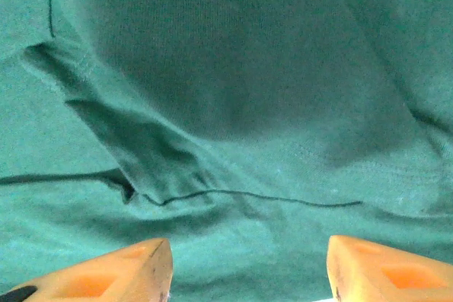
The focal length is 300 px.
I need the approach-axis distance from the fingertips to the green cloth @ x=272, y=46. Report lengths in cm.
5.3cm.
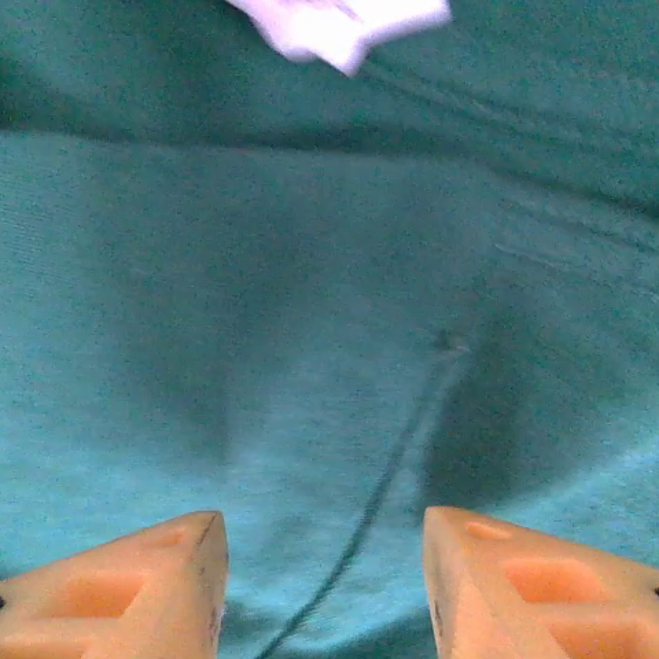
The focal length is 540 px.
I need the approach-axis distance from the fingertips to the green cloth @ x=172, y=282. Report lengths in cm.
2.2cm.
